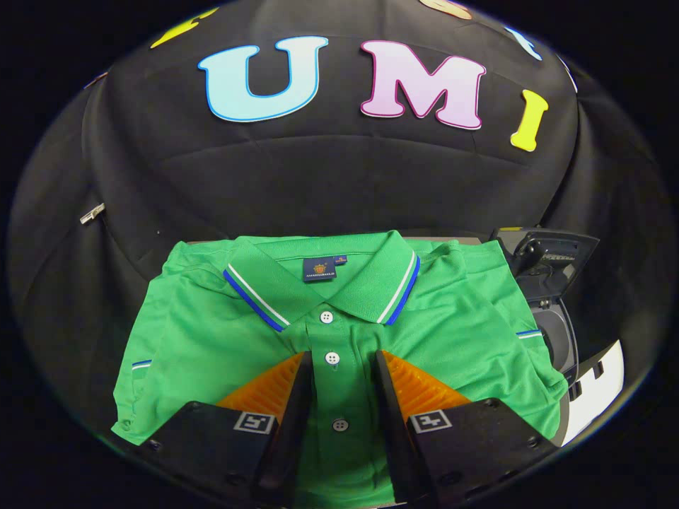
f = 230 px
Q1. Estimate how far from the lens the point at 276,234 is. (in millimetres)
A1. approximately 771 mm

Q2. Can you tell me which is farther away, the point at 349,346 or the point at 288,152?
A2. the point at 288,152

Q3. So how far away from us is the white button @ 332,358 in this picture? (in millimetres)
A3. approximately 140 mm

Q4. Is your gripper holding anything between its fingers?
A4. No, nothing is gripped.

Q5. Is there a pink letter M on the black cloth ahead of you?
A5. Yes, there is.

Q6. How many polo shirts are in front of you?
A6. There is one polo shirt in front of you.

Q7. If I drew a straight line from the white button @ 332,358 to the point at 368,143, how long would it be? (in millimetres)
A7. approximately 607 mm

